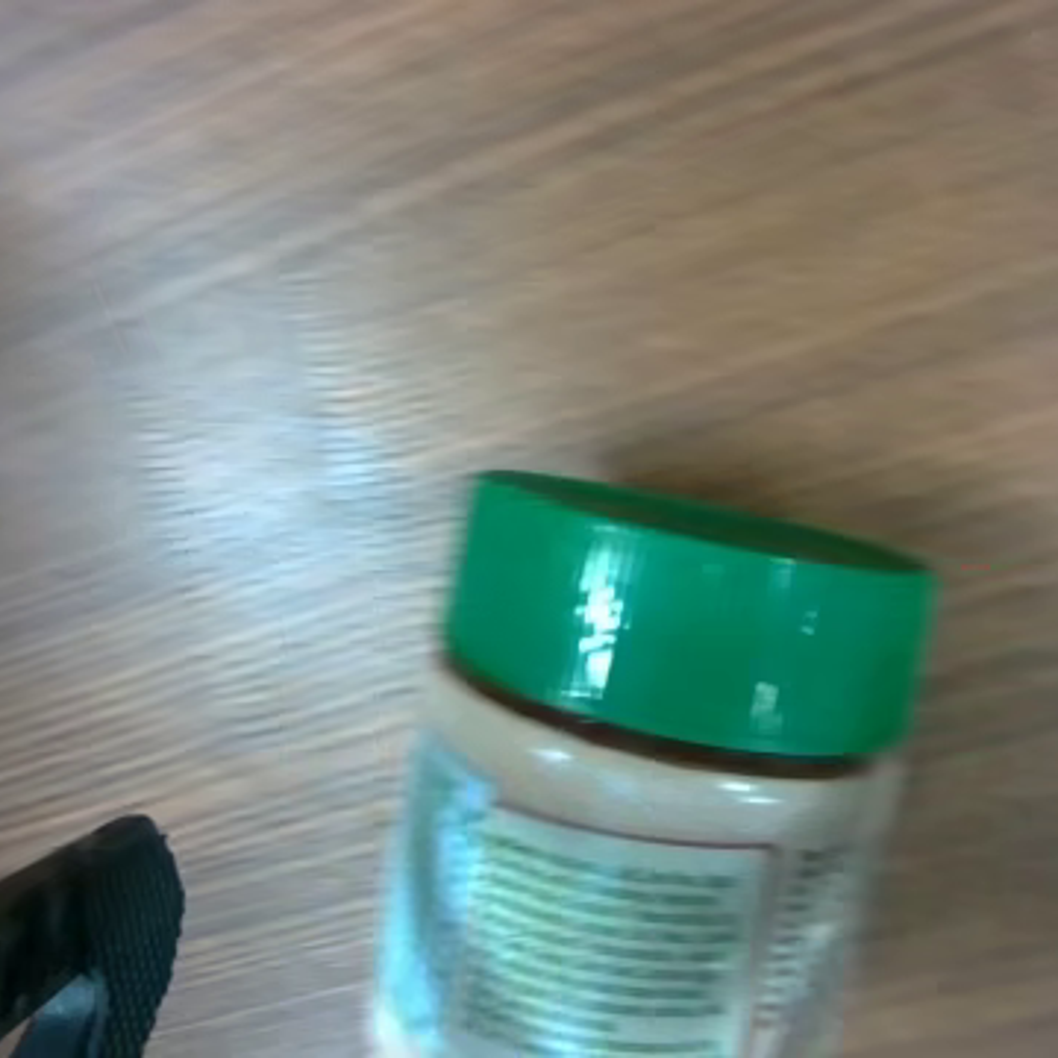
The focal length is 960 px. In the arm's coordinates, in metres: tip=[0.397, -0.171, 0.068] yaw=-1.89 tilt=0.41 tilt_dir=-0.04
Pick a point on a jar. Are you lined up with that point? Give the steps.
Jar: at (665, 709)
Going straight down, the gripper lands at: (669, 802)
Error right in the picture ≈ -0.002 m
Error up in the picture ≈ 0.011 m
Picture right, in the arm's axes = (cos(yaw), sin(yaw)) = (cos(-1.89), sin(-1.89)) = (-0.314, -0.949)
Picture up, in the arm's axes = (-sin(yaw), cos(yaw)) = (0.949, -0.314)
Move = error right × picture right + error up × picture up = -0.002 × (-0.314, -0.949) + 0.011 × (0.949, -0.314) = (0.011, -0.002) m
Target = tip + move = (0.397, -0.171) + (0.011, -0.002) = (0.408, -0.173) m
Length of the move = √(0.011² + (-0.002)²) = 0.011 m
Lined up (within 0.02 m)? 0.011 < 0.02, so yes
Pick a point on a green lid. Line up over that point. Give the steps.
Green lid: at (709, 627)
Going straight down, the gripper lands at: (669, 802)
Error right in the picture ≈ 0.004 m
Error up in the picture ≈ 0.021 m
Picture right, in the arm's axes = (cos(yaw), sin(yaw)) = (cos(-1.89), sin(-1.89)) = (-0.314, -0.949)
Picture up, in the arm's axes = (-sin(yaw), cos(yaw)) = (0.949, -0.314)
Move = error right × picture right + error up × picture up = 0.004 × (-0.314, -0.949) + 0.021 × (0.949, -0.314) = (0.019, -0.010) m
Target = tip + move = (0.397, -0.171) + (0.019, -0.010) = (0.416, -0.181) m
Length of the move = √(0.019² + (-0.010)²) = 0.021 m
Lined up to begin with (within 0.02 m)? 0.021 ≥ 0.02, so no
